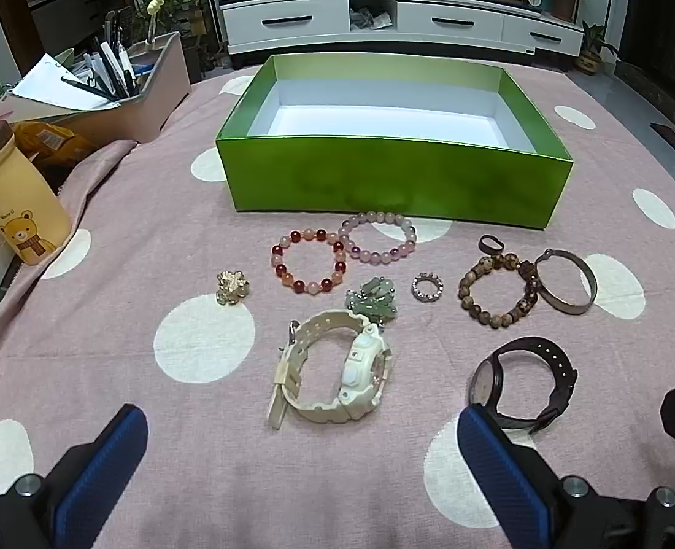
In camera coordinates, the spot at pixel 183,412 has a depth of 20.6 centimetres.
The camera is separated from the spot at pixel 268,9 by 144.7 centimetres.
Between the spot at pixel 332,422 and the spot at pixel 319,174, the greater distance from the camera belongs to the spot at pixel 319,174.
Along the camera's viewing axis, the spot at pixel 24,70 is 154.4 centimetres out.
